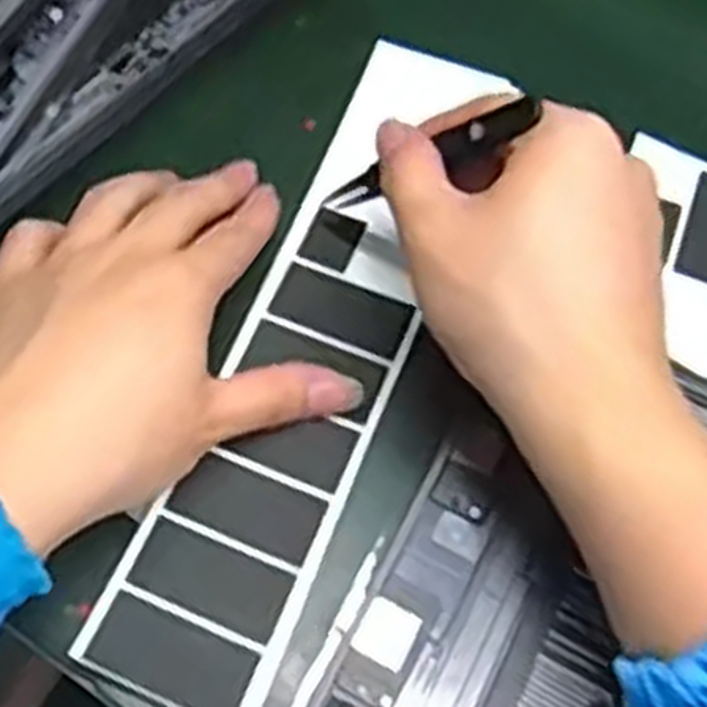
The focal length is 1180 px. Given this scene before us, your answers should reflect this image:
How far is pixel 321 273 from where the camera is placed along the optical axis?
17.16 inches

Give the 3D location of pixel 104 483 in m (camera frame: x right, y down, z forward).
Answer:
(-0.073, 0.038, 0.346)

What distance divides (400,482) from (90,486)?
10.4 centimetres

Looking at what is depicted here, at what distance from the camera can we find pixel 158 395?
1.177ft

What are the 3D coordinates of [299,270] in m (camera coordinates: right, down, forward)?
(-0.020, -0.031, 0.435)

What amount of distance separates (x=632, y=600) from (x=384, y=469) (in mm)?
111

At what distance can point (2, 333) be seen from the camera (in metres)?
0.361

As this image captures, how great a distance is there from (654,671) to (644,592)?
1.8cm

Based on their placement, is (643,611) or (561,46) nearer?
(643,611)

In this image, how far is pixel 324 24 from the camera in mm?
509

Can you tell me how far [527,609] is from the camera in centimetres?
37.0

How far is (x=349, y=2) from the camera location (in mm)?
515

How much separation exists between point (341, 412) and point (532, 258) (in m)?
0.110

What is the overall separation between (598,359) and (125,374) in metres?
0.139

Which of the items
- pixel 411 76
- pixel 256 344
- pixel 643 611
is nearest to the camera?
pixel 643 611

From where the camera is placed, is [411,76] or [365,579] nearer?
[365,579]

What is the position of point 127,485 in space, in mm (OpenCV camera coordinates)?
(-68, 39, 358)

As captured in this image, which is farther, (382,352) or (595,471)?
(382,352)

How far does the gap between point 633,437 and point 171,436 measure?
0.137 metres

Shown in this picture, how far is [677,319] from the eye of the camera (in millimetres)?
433

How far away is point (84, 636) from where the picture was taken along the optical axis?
0.367 metres

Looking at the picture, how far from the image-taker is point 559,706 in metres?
0.356

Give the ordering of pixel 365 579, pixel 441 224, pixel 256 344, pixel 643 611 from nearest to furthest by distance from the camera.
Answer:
pixel 643 611 → pixel 441 224 → pixel 365 579 → pixel 256 344
